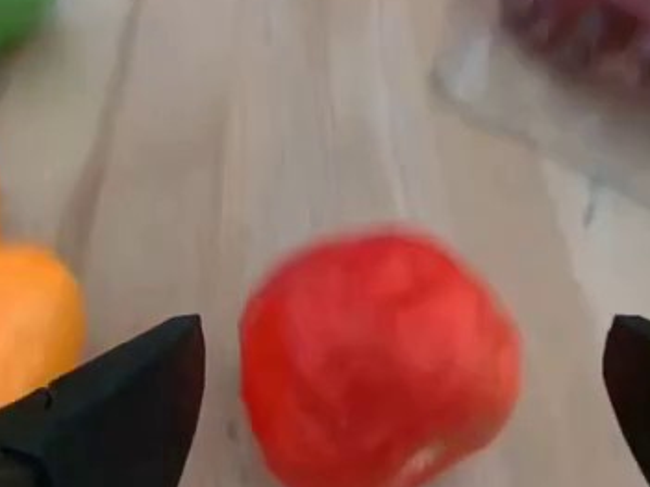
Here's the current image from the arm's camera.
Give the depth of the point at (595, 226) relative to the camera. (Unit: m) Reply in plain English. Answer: The distance from the camera to the point at (595, 226) is 0.245 m.
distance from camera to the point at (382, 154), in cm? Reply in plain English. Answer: From the lens, the point at (382, 154) is about 25.6 cm away.
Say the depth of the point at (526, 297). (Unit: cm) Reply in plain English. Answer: The point at (526, 297) sits 22.2 cm from the camera.
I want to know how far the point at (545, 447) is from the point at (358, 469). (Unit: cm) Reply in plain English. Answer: Straight-line distance, the point at (545, 447) to the point at (358, 469): 8.6 cm.
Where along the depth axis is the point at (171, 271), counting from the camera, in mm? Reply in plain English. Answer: The distance between the lens and the point at (171, 271) is 213 mm.
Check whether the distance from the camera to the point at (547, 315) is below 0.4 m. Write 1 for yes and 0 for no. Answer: 1
